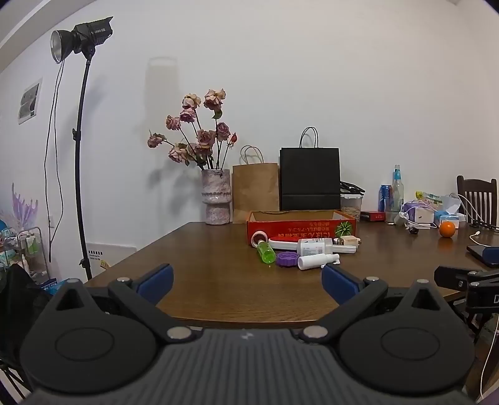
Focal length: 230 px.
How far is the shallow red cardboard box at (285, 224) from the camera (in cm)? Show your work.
Actual size ≈ 32.4 cm
Opposite edges: (246, 228), (355, 219)
Size in pixels = √((355 − 246)² + (228 − 219)²) = 109 px
Distance from the camera = focal length × actual size ÷ size in pixels = 230 × 32.4 ÷ 109 = 68.4 cm
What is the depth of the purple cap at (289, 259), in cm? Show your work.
Actual size ≈ 4.6 cm
Opposite edges: (276, 259), (297, 259)
Size in pixels = 297 − 276 = 21 px
Distance from the camera = focal length × actual size ÷ size in pixels = 230 × 4.6 ÷ 21 = 50.4 cm
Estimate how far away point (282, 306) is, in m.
0.335
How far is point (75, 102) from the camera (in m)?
1.124
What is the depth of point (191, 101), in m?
0.841
